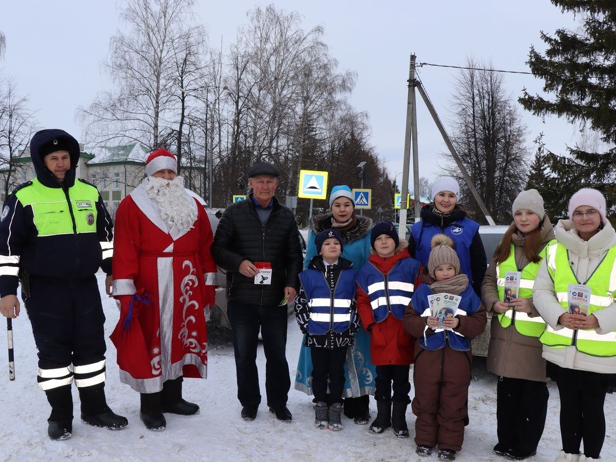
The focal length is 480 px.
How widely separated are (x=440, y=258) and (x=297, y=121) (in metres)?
24.3

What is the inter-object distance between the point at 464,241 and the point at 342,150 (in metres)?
38.0

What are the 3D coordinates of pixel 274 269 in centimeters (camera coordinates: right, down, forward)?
(-27, 32, 390)

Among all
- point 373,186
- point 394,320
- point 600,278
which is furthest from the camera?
point 373,186

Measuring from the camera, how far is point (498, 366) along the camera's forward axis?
3312mm

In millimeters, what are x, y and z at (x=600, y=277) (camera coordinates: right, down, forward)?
(1797, 286, 2938)

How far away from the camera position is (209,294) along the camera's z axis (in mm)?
3932

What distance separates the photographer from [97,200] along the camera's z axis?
11.9ft

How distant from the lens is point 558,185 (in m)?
11.2

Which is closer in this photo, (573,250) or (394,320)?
(573,250)

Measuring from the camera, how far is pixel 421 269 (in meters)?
3.66

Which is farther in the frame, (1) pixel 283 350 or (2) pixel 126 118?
(2) pixel 126 118

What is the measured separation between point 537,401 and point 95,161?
2381 centimetres

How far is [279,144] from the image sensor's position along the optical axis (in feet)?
93.4

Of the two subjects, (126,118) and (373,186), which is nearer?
(126,118)

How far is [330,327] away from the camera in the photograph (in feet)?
12.0

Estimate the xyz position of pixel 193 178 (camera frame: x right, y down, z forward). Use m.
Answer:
(-6.23, -2.85, 25.72)

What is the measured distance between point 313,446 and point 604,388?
1.92m

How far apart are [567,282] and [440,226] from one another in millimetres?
1005

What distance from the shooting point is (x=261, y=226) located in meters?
3.92

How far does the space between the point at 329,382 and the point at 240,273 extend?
3.71 feet

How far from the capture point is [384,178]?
72242mm

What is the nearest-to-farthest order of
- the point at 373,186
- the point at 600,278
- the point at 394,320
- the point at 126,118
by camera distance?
the point at 600,278
the point at 394,320
the point at 126,118
the point at 373,186
